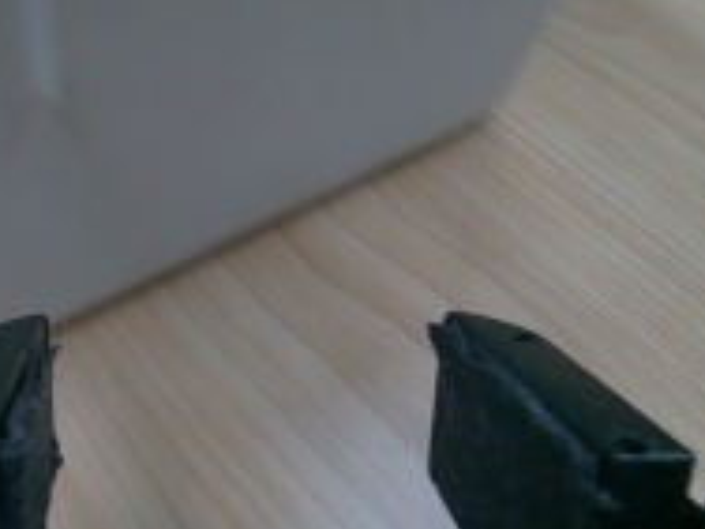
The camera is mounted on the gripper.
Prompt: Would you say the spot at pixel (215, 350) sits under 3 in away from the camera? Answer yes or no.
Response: No

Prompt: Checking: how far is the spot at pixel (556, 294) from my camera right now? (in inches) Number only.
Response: 7.6

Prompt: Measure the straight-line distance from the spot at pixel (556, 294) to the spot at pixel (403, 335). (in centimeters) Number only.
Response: 3.8

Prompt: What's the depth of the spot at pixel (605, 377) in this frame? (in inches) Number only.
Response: 7.2

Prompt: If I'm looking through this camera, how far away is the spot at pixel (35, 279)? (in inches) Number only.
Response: 6.0

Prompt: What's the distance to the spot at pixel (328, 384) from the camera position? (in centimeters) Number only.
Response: 16.8

